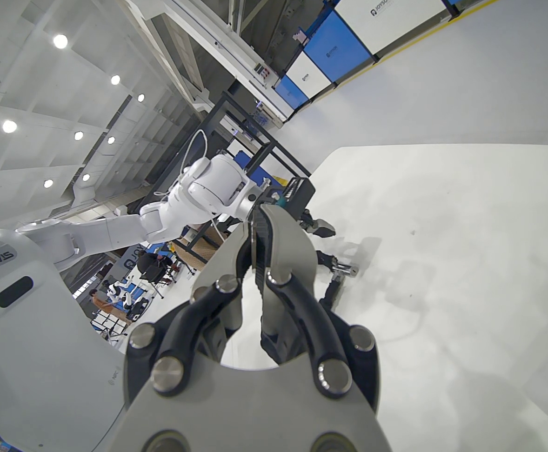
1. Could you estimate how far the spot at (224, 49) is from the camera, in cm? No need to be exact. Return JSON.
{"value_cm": 431}
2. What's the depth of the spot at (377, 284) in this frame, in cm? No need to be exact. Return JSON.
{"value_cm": 35}
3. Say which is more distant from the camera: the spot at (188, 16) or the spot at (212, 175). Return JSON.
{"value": "spot at (188, 16)"}
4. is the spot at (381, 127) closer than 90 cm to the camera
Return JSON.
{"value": false}
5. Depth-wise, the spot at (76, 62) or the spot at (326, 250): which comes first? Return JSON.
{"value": "spot at (326, 250)"}
